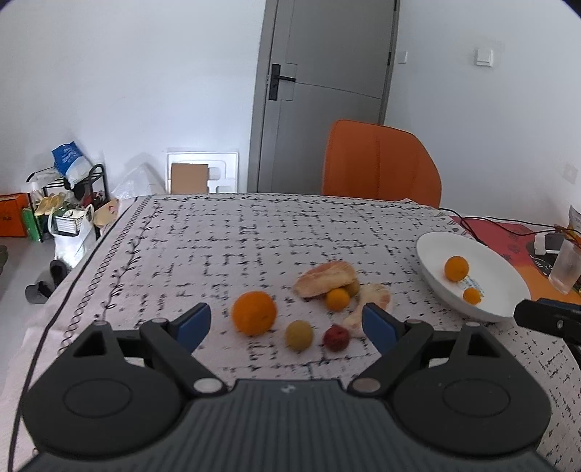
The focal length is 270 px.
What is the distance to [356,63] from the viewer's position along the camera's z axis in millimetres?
1426

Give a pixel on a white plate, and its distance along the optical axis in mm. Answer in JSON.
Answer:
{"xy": [432, 251], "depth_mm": 374}

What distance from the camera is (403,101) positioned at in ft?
4.62

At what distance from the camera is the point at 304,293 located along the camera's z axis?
0.29 meters

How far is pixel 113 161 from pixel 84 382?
1.90 meters

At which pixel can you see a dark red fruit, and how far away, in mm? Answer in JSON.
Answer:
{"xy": [336, 338], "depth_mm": 230}

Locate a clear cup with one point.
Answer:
(565,269)

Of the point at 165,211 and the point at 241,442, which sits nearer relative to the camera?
the point at 241,442

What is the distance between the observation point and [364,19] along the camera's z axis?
49.46 inches

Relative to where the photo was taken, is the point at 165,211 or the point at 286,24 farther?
the point at 286,24

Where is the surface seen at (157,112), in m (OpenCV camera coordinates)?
(-0.808, -0.802, 1.388)

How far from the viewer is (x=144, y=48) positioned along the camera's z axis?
1144 mm

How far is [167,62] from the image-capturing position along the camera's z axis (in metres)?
1.24

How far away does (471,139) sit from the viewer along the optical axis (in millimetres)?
945

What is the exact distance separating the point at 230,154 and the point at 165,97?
1.852 feet

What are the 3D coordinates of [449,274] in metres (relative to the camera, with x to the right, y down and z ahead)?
(0.230, 0.045, 0.335)

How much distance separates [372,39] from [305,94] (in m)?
0.63

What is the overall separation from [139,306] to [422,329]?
0.844 feet

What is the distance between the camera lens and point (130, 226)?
37.6 cm

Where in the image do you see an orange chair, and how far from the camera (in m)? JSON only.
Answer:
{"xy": [381, 163], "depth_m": 0.844}

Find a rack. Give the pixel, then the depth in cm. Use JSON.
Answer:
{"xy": [100, 173], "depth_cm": 142.2}

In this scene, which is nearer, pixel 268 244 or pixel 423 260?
pixel 423 260

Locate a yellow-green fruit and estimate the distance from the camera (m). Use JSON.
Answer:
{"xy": [299, 335], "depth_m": 0.228}
